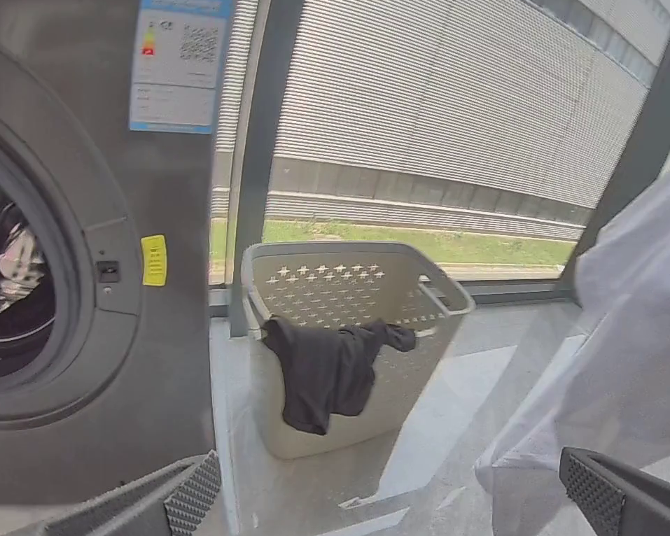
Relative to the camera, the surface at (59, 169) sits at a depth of 26.2 cm.
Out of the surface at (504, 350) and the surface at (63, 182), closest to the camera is the surface at (63, 182).
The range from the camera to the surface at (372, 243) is 72.5 cm.
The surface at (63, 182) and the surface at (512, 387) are 107.2 cm apart.
